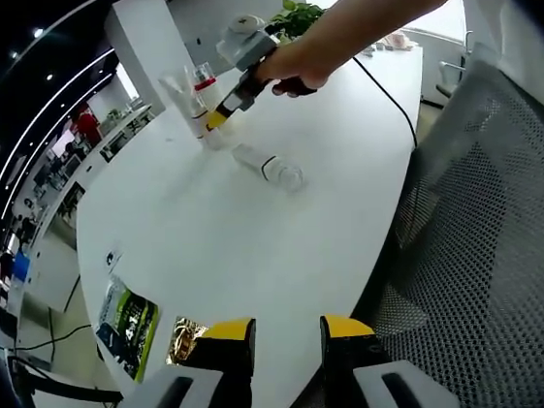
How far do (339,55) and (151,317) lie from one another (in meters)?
0.381

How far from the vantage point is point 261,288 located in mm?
181

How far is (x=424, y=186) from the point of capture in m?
0.184

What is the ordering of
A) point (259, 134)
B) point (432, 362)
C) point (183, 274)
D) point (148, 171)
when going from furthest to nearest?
point (148, 171), point (259, 134), point (183, 274), point (432, 362)

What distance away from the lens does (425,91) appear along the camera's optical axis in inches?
61.09

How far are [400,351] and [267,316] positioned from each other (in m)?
0.118

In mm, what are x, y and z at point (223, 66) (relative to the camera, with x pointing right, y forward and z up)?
(-791, 2649, 2194)

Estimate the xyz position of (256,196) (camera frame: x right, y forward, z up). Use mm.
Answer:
(-20, 261, 10)

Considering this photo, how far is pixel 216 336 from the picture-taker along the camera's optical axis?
81mm

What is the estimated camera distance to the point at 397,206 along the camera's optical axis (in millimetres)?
192

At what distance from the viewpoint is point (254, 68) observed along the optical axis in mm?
230

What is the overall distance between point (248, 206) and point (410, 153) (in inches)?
9.23

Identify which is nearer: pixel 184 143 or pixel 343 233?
pixel 343 233

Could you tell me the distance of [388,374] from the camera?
43mm

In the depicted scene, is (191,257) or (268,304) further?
(191,257)

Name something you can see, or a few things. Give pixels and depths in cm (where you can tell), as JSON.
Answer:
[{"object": "gold packet", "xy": [186, 340], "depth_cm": 16.3}, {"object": "black cable", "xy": [386, 92]}, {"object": "plant", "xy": [300, 18]}, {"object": "clear bottle", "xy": [270, 167]}, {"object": "black mesh chair", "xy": [489, 222]}, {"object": "green packet", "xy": [126, 324], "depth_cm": 19.0}]

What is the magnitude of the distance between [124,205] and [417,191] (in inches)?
21.64

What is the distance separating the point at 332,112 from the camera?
35.1 centimetres
